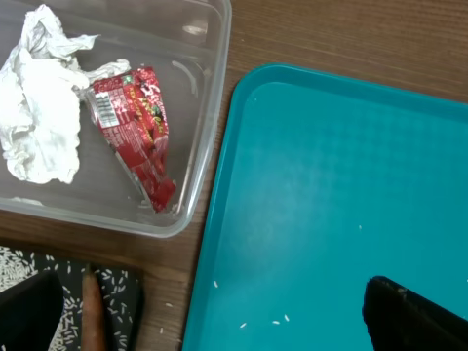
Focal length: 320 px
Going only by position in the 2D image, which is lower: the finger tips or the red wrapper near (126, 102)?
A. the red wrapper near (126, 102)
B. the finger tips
B
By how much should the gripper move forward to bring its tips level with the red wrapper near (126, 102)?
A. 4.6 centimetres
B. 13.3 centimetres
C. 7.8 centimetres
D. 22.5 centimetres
D
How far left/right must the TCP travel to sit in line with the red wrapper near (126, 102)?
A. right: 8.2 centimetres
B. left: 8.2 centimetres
B
